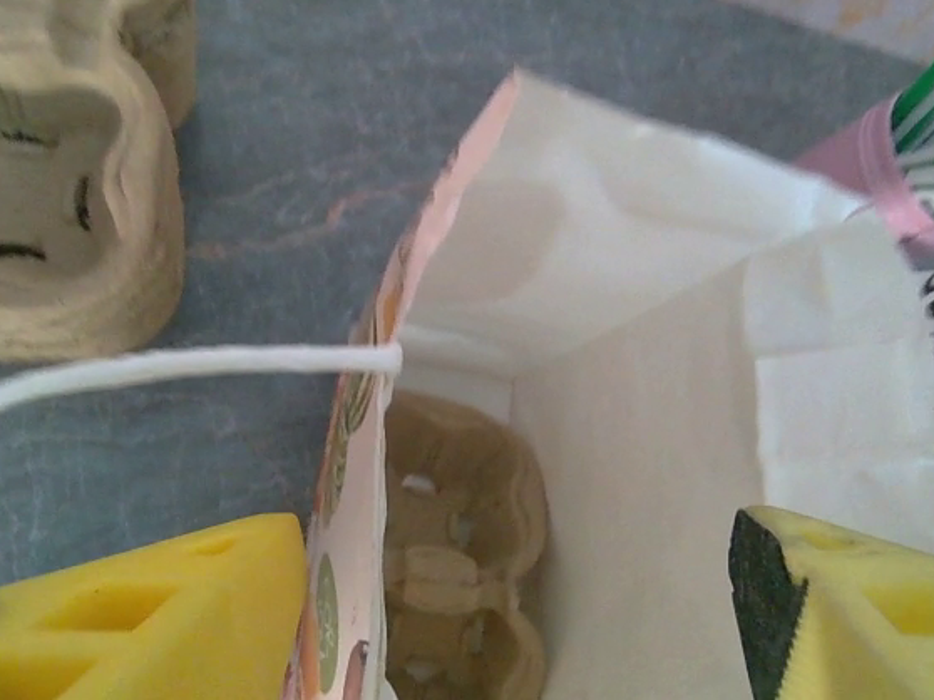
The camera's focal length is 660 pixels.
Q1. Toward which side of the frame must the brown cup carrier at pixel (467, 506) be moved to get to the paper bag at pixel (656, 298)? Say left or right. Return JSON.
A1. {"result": "right"}

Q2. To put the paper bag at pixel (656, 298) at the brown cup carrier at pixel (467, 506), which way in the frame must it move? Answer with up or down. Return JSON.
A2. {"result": "down"}

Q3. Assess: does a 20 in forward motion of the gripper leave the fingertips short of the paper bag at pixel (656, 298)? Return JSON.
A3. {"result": false}

